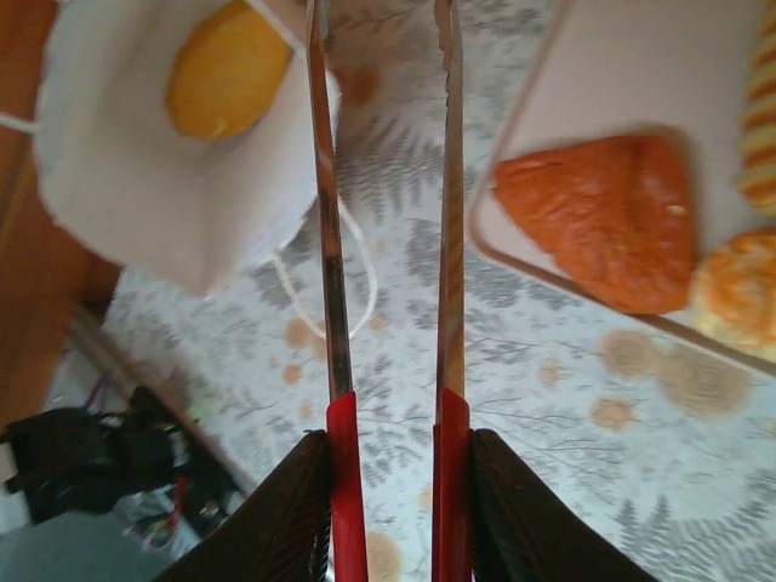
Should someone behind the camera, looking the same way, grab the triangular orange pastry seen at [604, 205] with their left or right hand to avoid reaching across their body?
Right.
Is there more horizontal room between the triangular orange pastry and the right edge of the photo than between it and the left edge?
No.
